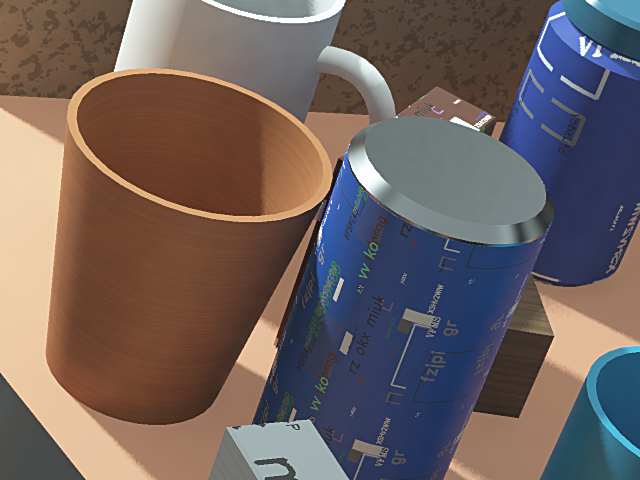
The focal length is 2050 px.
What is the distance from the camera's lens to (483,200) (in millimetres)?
612

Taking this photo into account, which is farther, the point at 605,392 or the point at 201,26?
the point at 201,26

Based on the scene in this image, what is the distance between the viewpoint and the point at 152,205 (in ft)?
2.021

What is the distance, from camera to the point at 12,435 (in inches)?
25.18

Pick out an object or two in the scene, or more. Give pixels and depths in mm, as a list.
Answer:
- cup (160, 262): 629 mm

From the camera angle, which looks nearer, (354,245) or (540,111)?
(354,245)

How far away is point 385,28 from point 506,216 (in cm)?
27.6

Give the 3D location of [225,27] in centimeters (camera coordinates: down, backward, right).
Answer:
(-7.4, -71.2, -3.3)

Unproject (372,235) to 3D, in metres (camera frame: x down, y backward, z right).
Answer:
(-0.001, -0.607, 0.016)

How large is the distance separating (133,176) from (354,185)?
11.2 centimetres

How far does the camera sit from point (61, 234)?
2.149ft

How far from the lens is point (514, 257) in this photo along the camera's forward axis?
23.97 inches

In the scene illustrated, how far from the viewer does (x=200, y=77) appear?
2.250ft

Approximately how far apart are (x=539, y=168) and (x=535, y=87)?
0.031m

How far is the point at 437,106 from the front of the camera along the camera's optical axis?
0.740 metres

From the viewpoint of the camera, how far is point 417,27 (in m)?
0.876

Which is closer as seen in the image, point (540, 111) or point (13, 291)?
point (13, 291)
